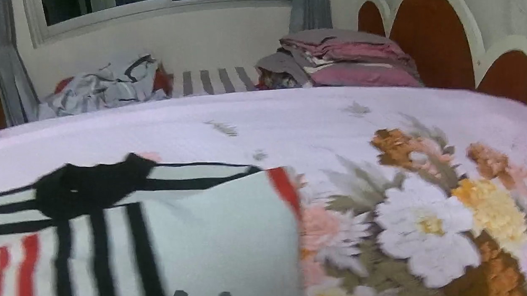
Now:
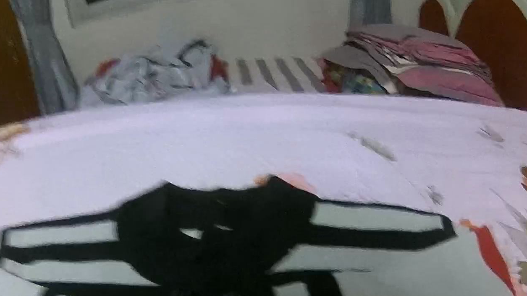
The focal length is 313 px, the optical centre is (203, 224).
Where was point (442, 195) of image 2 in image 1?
[267, 155]
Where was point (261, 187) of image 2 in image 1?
[124, 161]
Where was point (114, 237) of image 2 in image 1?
[33, 197]
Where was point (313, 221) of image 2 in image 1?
[148, 177]
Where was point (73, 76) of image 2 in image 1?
[35, 94]
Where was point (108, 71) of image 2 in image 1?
[64, 88]
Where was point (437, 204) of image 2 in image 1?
[258, 161]
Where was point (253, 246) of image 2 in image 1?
[107, 193]
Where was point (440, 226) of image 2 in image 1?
[243, 172]
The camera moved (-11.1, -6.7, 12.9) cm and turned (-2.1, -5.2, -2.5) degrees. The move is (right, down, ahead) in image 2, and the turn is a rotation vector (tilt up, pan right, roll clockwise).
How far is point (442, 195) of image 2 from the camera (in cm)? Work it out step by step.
Same point in image 1: (267, 155)
Lens distortion: too large to triangulate
Estimated depth: about 23.2 cm
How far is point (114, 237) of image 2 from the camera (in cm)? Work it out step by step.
Same point in image 1: (33, 197)
Lens distortion: too large to triangulate
Estimated depth: about 24.2 cm
